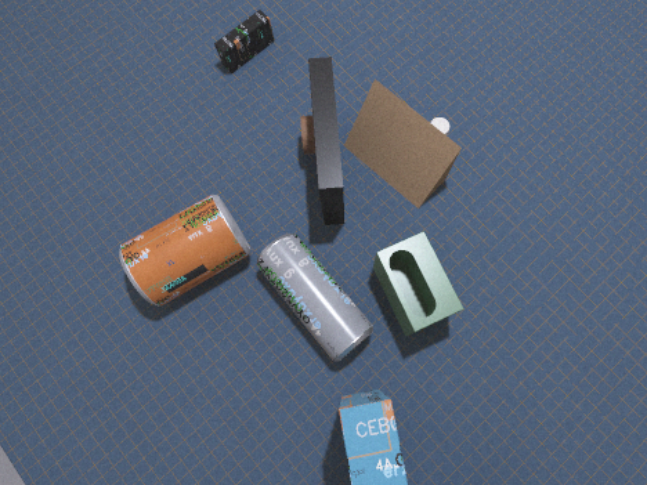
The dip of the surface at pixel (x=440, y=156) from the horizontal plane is 59 degrees.
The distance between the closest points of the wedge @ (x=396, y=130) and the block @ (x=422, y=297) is 48mm.
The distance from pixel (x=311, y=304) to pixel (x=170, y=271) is 139mm.
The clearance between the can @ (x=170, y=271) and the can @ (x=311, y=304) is 11mm.
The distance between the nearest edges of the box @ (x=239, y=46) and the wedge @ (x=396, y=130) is 163mm.
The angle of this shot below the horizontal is 75 degrees.
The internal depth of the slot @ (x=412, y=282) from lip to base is 48mm.
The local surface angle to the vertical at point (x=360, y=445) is 90 degrees.
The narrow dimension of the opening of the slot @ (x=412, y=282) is 26mm.
